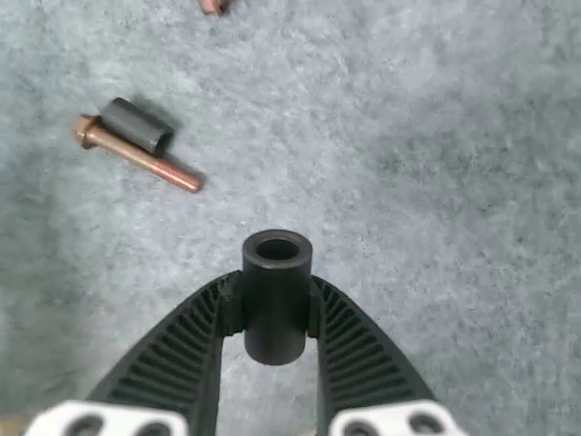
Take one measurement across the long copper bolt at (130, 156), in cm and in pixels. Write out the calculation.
Real size ≈ 7.1 cm
Edge pixels: (74, 123), (190, 192)
Size in the image = sqrt((190 - 74)^2 + (192 - 123)^2) = 135 px
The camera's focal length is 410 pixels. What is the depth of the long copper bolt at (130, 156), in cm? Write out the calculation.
Distance = focal length * real size / size in the image = 410 * 7.1 / 135 = 21.6 cm
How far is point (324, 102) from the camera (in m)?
0.217
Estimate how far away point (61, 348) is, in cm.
24.1
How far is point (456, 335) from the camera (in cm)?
21.2
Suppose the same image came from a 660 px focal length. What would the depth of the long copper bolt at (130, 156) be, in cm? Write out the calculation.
Distance = focal length * real size / size in the image = 660 * 7.1 / 135 = 34.7 cm
